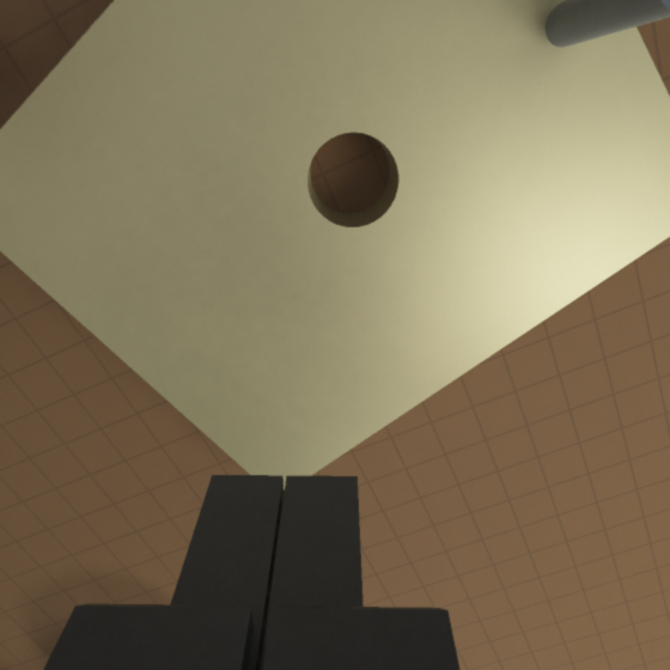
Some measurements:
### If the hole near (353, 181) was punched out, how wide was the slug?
3.3 cm

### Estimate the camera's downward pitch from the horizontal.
66°

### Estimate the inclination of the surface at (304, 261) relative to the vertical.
90°

